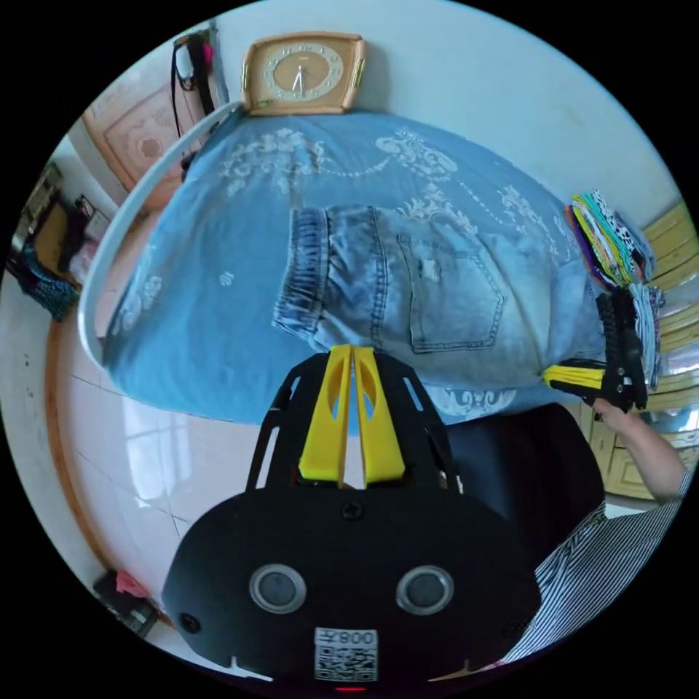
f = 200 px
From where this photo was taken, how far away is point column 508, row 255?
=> Point column 508, row 255 sits about 17.0 in away.
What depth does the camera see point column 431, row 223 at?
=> Depth: 16.3 in.
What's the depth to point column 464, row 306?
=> Estimated at 15.2 in.
